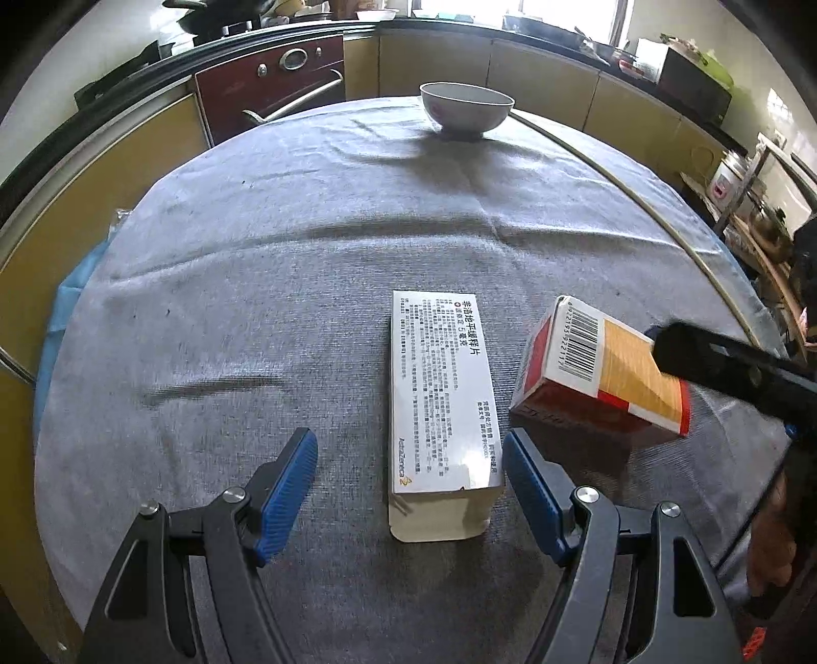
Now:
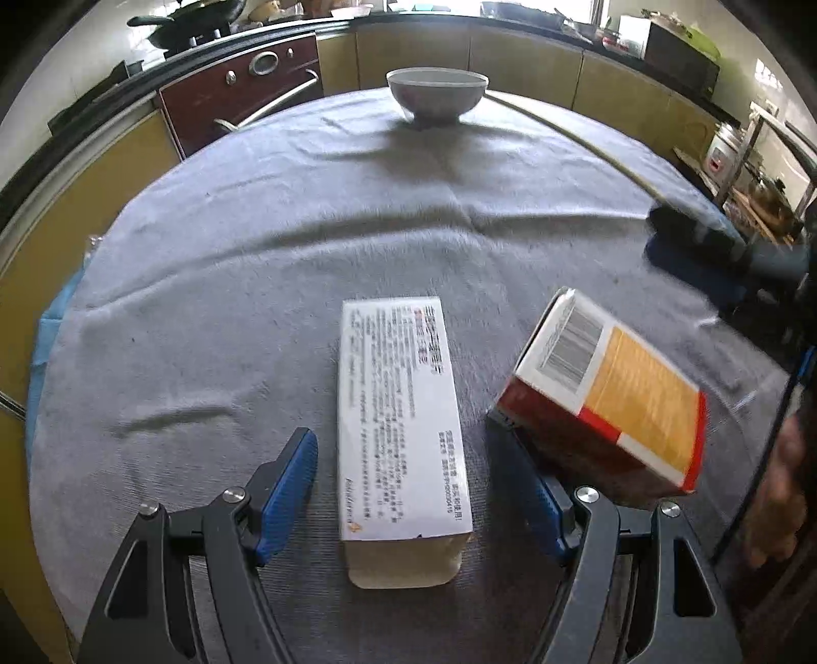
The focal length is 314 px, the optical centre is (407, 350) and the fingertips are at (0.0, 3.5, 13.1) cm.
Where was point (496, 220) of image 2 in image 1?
[518, 232]
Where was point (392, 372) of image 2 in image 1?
[439, 351]
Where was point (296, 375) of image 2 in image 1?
[345, 351]
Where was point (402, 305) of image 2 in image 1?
[444, 297]
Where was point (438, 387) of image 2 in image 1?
[477, 366]
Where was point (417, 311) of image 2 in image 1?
[457, 304]
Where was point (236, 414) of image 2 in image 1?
[284, 384]
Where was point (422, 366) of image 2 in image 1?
[463, 348]
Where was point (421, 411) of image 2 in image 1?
[463, 384]
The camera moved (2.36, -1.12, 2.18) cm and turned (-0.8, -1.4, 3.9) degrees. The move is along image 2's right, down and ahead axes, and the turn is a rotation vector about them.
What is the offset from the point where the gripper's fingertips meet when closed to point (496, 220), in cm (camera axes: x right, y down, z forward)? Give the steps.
Same point in image 1: (518, 232)
Lens distortion: too large to triangulate
Depth by eye ≈ 19.1 cm
Right of the camera ≈ 5.9 cm
Down from the camera ≈ -8.7 cm
From the fingertips = (right, down, depth) - fingertips = (5.9, -8.7, 19.1) - (0.0, 3.5, 13.1) = (5.9, -12.2, 6.0) cm
Between the fingers? no
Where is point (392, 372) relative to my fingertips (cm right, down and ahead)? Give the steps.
Same point in image 1: (439, 351)
Lens distortion: small
Without the rotation = (439, 351) rotated by (0.8, 1.4, -3.9) degrees = (447, 344)
Shift in x = 447 - 392 = 55 px
Pixels from centre = 447 - 407 = 40 px
Depth = (focal length * move right - pixels from centre * move ahead) / shift = (314 * 2.36 - 40 * 2.18) / 55 = (741.04 - 87.2) / 55 = 653.84 / 55 = 11.9 cm
Right of the camera = (x - centre x) * depth / focal length = (392 - 407) * 11.9 / 314 = -0.6 cm
Down from the camera = (y - centre y) * depth / focal length = (372 - 350) * 11.9 / 314 = 0.8 cm
From the fingertips = (right, down, depth) - fingertips = (-0.6, 0.8, 11.9) - (0.0, 3.5, 13.1) = (-0.6, -2.7, -1.2) cm
Between the fingers? no
